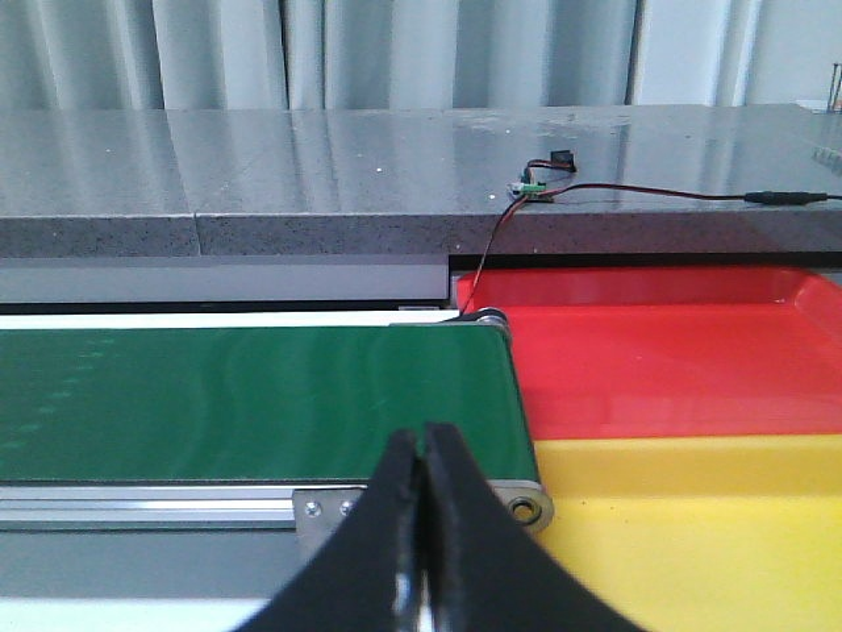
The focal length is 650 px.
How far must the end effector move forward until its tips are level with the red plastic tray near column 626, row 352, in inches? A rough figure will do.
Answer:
15 in
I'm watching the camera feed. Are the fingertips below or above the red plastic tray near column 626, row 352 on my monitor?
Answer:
below
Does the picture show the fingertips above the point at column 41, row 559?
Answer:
yes
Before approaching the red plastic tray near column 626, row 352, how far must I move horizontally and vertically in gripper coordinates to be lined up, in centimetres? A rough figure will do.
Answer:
16 cm to the right and 15 cm down
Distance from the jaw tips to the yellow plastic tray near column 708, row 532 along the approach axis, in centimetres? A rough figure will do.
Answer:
18 cm
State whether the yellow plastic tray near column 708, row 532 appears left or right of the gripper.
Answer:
right
